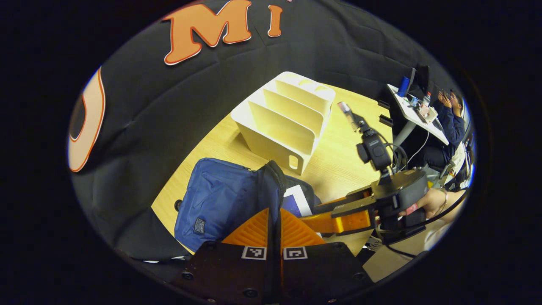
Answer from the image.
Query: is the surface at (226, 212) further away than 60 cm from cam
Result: No.
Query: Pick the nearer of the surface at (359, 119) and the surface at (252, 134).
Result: The surface at (359, 119) is nearer the lens.
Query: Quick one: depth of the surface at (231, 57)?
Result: 37.9 cm.
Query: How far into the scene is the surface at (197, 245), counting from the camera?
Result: That's 24.5 cm.
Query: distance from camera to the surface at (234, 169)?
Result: Approximately 37.9 cm.
